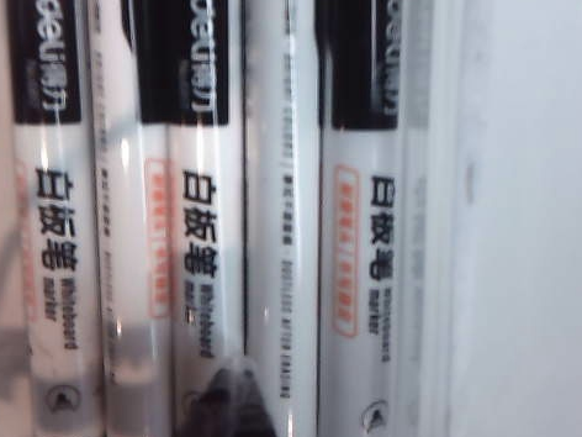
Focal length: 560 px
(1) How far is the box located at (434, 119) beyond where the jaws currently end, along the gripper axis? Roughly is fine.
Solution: about 3 cm
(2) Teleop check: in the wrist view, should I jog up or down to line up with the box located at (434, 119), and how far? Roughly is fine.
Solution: up by 3 cm
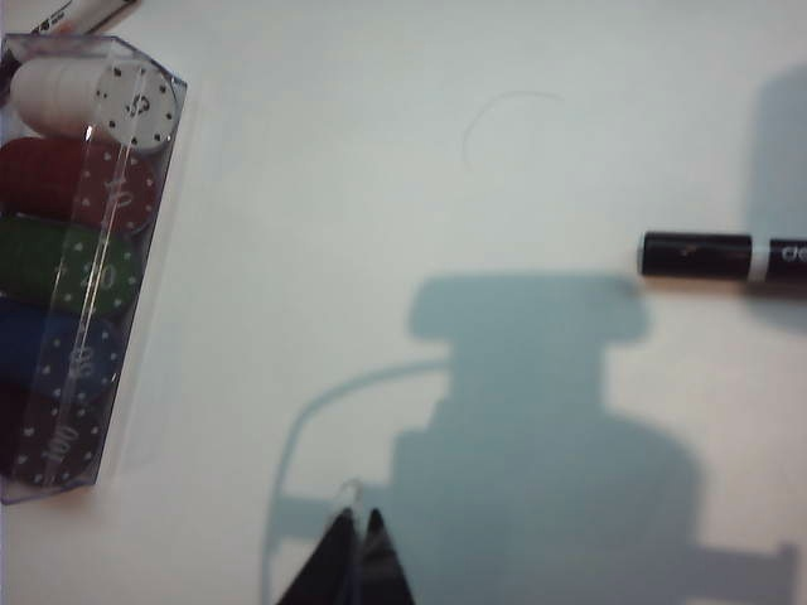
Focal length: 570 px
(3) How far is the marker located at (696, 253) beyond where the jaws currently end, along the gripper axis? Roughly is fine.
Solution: about 10 cm
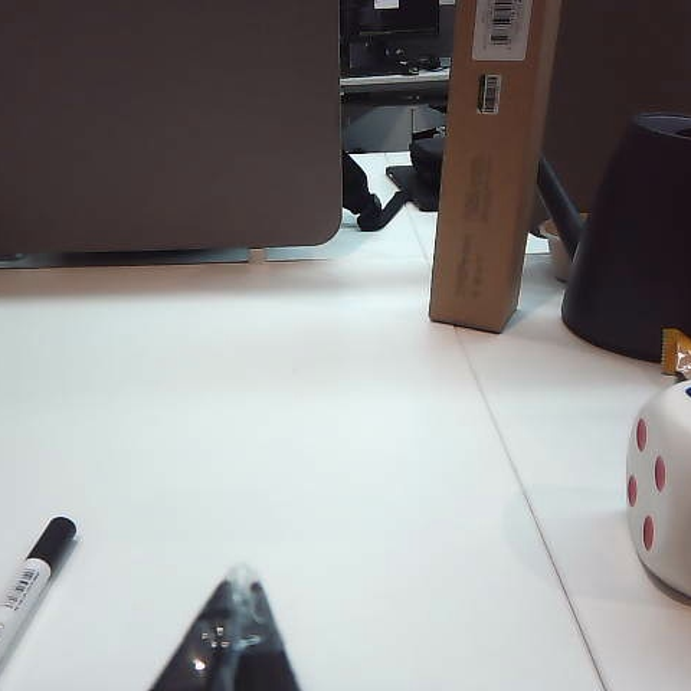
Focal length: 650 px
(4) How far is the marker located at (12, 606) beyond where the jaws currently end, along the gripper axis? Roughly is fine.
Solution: about 14 cm
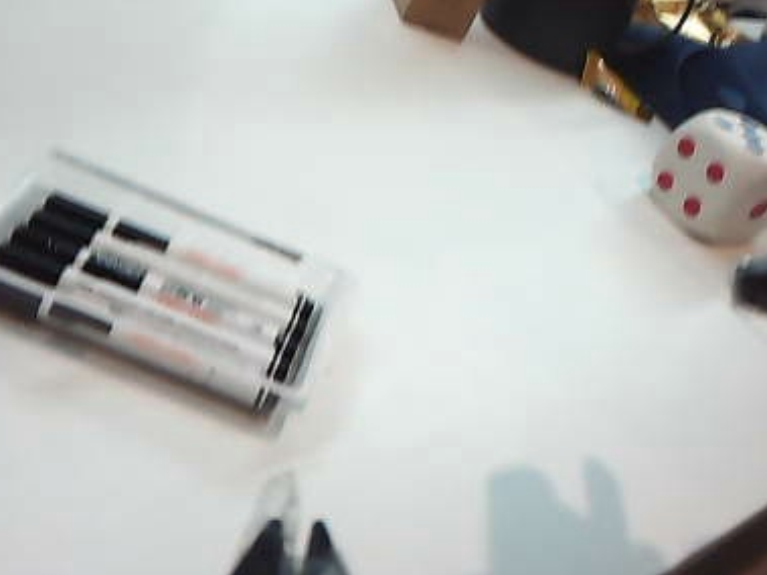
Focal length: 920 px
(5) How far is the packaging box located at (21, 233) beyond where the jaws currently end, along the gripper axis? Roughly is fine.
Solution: about 30 cm
